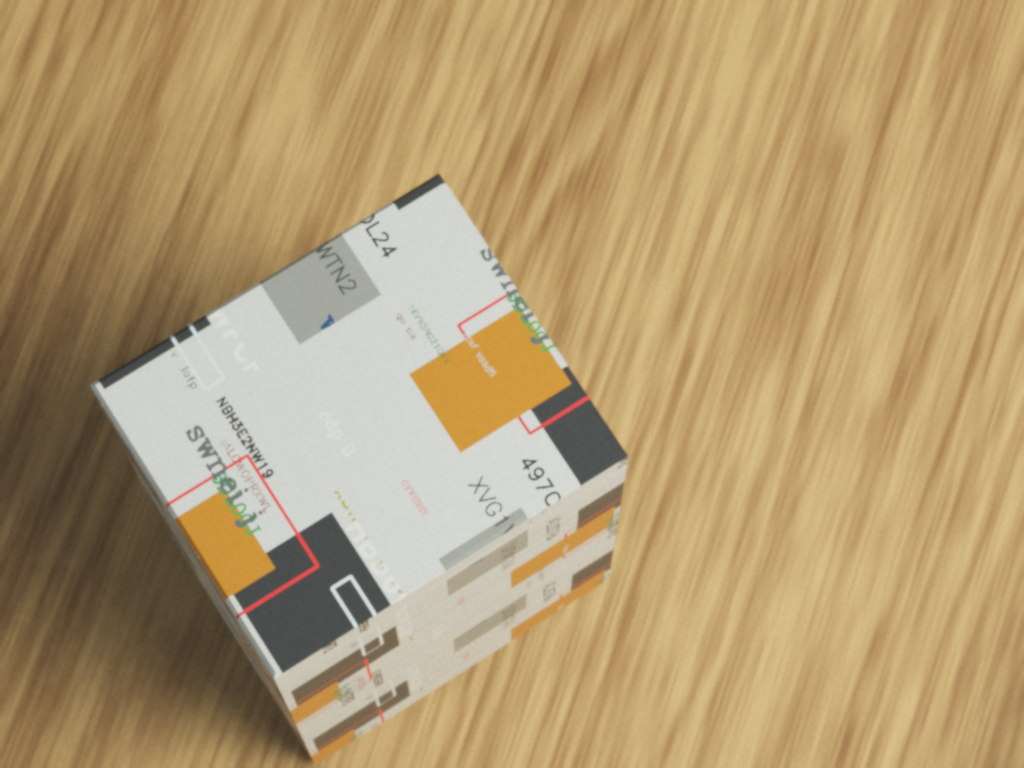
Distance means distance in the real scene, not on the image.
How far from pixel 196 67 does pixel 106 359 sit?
76 mm

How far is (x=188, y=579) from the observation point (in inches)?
28.20

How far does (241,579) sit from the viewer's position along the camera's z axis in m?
0.59

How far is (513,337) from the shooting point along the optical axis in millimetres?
600

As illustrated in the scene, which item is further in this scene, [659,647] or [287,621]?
[659,647]

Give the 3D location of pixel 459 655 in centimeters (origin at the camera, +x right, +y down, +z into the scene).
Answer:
(-1.2, 6.0, 68.7)

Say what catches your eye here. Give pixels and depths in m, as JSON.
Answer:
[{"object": "box", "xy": [374, 465], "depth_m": 0.594}]

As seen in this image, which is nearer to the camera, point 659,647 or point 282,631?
point 282,631

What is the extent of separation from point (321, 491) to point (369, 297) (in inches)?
1.57

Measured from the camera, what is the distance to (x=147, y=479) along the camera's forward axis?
0.61m

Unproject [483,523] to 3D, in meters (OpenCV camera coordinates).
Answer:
(-0.005, 0.027, 0.591)

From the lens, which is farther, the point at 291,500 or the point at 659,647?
the point at 659,647

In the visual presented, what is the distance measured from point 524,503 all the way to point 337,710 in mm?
89

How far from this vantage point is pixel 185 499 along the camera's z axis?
59.2cm

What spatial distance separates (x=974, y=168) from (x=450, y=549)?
21.2cm

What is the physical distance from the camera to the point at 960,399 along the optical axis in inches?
28.62

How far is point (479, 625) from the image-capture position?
2.189 ft

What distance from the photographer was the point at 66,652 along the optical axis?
712 millimetres
